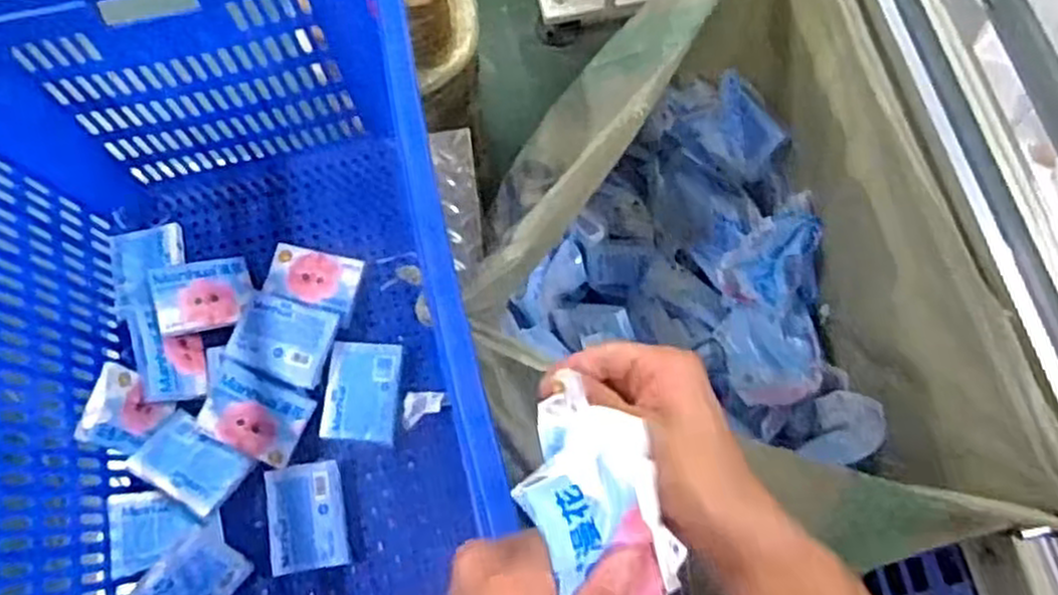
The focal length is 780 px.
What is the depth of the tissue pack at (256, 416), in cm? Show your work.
Endpoints: (210, 369), (310, 420)
Physical size ≈ 13.4 cm
Size in the image = √((310 - 210)² + (420 - 369)²) = 112 px
Depth = focal length · physical size / size in the image = 780 · 13.4 / 112 = 93.3 cm
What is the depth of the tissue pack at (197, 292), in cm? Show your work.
Endpoints: (151, 291), (255, 291)
Physical size ≈ 13.1 cm
Size in the image = 255 - 151 = 104 px
Depth = focal length · physical size / size in the image = 780 · 13.1 / 104 = 98.2 cm
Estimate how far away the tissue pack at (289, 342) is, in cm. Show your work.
Endpoints: (234, 325), (328, 356)
Physical size ≈ 12.2 cm
Size in the image = √((328 - 234)² + (356 - 325)²) = 99 px
Depth = focal length · physical size / size in the image = 780 · 12.2 / 99 = 96.1 cm
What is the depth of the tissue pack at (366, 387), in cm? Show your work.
Endpoints: (360, 342), (360, 443)
Physical size ≈ 12.3 cm
Size in the image = 443 - 342 = 101 px
Depth = focal length · physical size / size in the image = 780 · 12.3 / 101 = 95.0 cm
